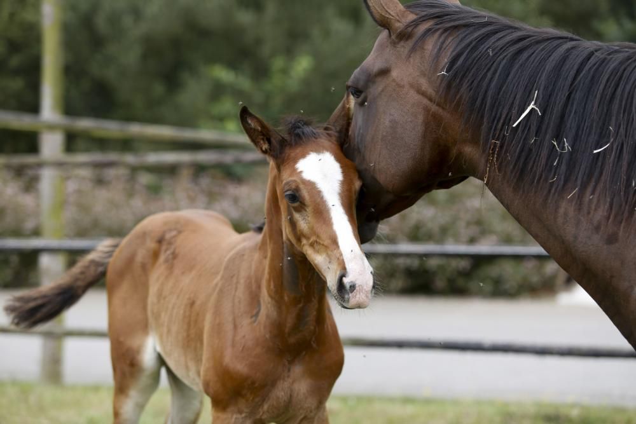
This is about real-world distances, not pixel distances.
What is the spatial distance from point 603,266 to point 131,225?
17.4 m

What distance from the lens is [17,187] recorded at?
2336 cm

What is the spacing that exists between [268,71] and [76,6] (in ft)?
14.1

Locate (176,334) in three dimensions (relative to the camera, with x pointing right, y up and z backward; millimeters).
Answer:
(-632, -546, -6840)

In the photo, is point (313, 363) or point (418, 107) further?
point (313, 363)

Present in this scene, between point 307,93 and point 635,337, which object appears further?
point 307,93

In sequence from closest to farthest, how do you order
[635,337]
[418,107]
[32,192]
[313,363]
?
[635,337] < [418,107] < [313,363] < [32,192]

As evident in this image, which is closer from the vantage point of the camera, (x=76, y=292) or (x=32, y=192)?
(x=76, y=292)

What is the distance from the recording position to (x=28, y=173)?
993 inches

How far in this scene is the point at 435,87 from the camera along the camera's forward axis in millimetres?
4820

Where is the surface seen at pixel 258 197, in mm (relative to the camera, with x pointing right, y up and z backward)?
(-816, 201, -21000)

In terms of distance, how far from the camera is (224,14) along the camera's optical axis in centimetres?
3159

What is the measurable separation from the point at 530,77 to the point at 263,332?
1.67 meters

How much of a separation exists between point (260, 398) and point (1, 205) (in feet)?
55.9

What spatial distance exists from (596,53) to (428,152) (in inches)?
28.2

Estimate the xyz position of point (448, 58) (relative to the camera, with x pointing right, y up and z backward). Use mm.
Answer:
(405, 480, -4770)

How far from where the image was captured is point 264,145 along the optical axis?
549cm

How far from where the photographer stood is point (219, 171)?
94.4 feet

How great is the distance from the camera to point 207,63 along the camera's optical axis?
107 ft

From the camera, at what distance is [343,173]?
514 centimetres

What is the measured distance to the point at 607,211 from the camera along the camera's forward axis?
4.12m

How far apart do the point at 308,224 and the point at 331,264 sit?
0.28 m

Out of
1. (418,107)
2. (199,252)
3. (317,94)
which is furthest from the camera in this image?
(317,94)
